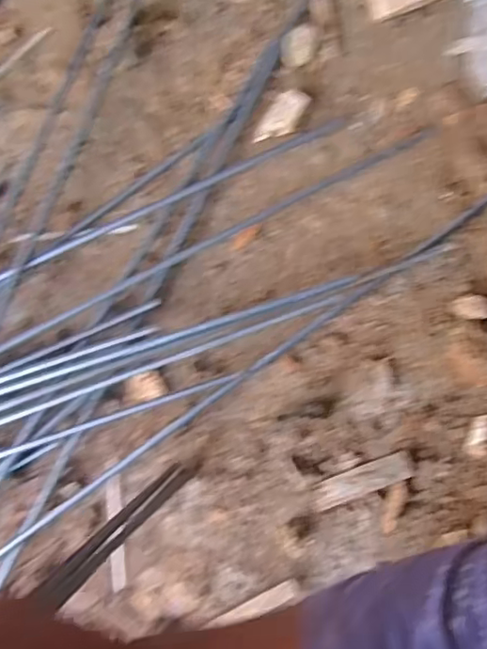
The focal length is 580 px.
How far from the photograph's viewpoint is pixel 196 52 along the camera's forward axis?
1.653ft

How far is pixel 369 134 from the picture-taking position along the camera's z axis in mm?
480

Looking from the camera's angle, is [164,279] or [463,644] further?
[164,279]

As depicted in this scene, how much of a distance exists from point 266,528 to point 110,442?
0.500 feet

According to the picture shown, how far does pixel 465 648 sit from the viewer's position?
0.734ft

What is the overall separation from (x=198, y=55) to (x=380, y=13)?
0.515 ft

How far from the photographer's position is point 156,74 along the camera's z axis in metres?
0.514

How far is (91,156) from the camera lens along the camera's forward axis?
0.512m

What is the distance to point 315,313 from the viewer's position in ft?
1.583

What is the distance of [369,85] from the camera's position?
0.476 m

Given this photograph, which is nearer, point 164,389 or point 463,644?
point 463,644

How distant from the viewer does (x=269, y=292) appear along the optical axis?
0.501 meters

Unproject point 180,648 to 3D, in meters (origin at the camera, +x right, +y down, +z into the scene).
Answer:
(-0.027, 0.138, 0.256)

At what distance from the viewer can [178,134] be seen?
20.34 inches

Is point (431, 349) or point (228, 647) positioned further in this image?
point (431, 349)

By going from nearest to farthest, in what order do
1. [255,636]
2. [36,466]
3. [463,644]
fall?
[463,644], [255,636], [36,466]

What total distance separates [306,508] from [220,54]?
0.396 m

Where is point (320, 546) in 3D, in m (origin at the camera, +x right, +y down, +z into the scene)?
(0.064, 0.184, 0.487)

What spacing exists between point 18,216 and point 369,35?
33.6 cm

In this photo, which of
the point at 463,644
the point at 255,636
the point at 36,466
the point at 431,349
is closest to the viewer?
the point at 463,644

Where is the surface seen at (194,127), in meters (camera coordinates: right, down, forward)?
(-0.043, -0.174, 0.515)

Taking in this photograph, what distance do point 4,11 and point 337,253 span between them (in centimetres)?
37.2

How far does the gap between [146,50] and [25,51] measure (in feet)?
0.368
